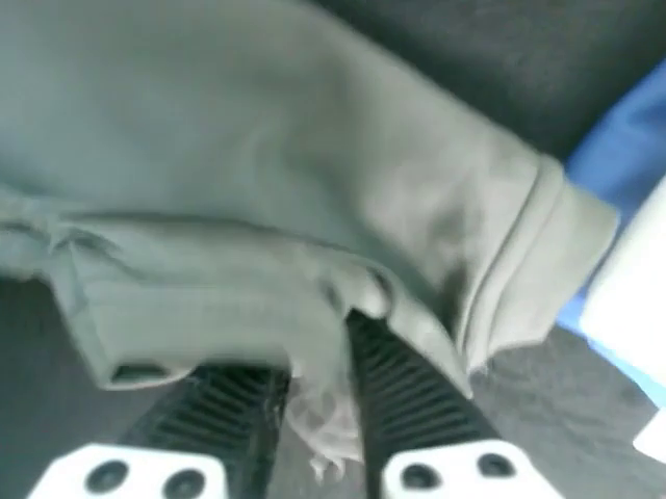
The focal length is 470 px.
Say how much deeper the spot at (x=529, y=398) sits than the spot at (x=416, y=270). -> 4.7 cm.
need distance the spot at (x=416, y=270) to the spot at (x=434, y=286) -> I get 0.7 cm.
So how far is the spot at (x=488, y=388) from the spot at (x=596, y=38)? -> About 12.7 cm apart.
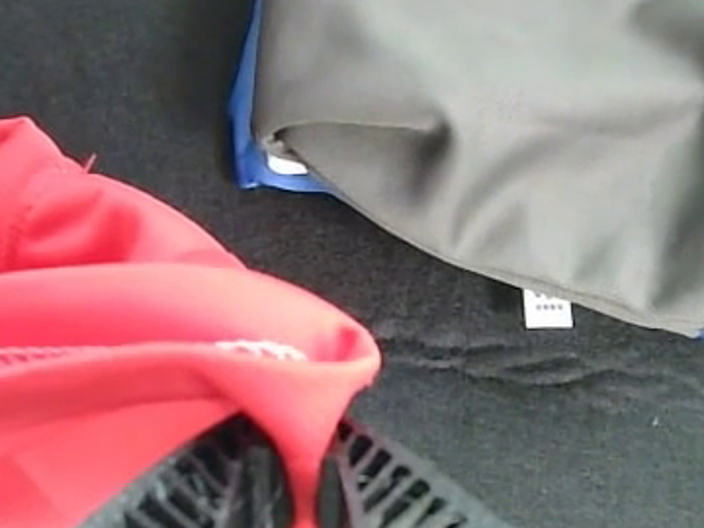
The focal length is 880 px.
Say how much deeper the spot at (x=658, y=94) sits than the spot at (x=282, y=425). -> 12.7 cm.
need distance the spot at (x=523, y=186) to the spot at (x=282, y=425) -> I get 13.0 cm.
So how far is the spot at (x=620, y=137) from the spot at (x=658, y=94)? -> About 1.7 cm apart.
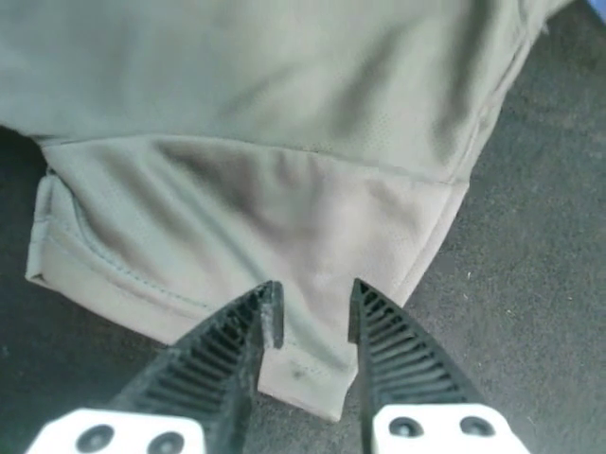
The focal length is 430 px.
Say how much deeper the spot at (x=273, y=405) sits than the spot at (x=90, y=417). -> 10.5 cm.
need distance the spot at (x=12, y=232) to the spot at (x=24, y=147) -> I get 3.2 cm.
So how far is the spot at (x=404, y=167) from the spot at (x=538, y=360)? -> About 10.7 cm apart.
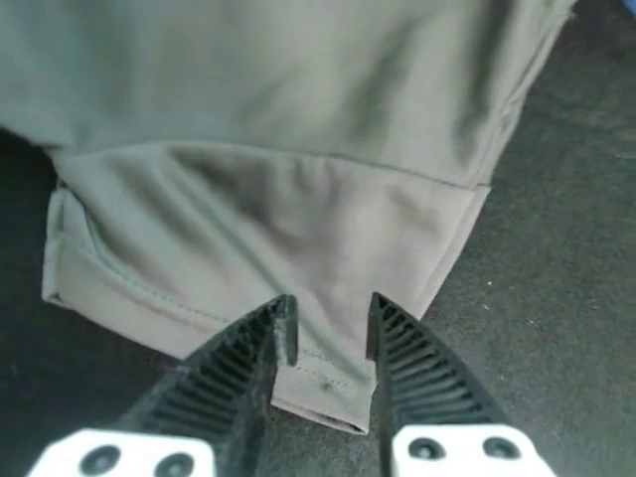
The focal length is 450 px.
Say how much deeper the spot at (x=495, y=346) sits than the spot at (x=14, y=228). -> 2.5 cm.
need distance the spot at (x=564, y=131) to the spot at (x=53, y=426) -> I get 22.8 cm.
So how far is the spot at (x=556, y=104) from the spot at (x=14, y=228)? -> About 20.7 cm apart.
